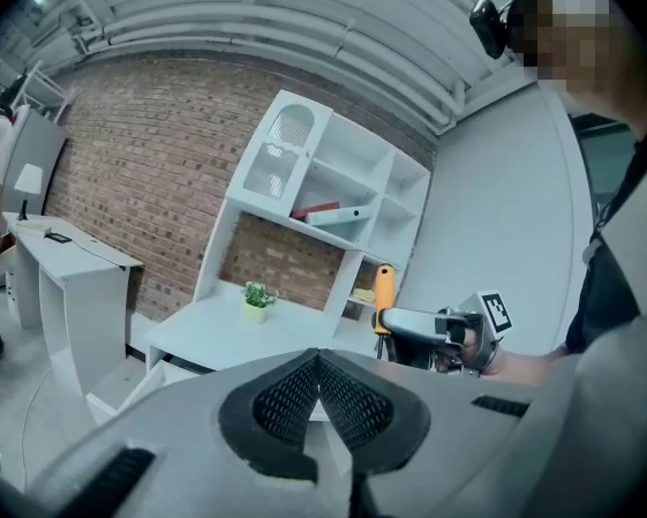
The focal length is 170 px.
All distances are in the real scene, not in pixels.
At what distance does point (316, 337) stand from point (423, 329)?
30.46 inches

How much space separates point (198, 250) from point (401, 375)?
1.19 m

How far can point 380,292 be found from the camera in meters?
0.21

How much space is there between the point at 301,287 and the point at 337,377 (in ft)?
3.47

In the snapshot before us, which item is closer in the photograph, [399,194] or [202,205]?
[202,205]

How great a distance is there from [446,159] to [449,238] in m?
0.77

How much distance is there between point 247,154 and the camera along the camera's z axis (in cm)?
68.4

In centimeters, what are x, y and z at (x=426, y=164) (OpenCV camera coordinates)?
(92.0, -84.7, 133.9)

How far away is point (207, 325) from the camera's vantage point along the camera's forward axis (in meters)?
0.56

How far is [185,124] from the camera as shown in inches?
32.42

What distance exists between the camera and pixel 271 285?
3.501 ft

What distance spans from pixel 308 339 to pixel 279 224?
0.69 meters

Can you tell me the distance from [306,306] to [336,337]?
309 mm

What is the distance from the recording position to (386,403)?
49mm

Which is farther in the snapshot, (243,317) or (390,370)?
(243,317)

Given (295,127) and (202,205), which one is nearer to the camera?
(295,127)

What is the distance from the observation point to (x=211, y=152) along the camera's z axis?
0.91 metres

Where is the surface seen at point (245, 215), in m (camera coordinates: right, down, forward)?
(-0.476, -0.271, 0.992)

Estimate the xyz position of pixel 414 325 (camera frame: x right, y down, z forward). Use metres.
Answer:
(0.102, 0.074, 0.175)

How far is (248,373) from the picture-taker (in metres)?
0.07

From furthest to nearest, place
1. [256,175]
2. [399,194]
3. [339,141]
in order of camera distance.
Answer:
[399,194] > [339,141] > [256,175]

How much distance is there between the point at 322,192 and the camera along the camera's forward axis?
1.03 m

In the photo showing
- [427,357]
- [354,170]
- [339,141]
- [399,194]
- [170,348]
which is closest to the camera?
[427,357]
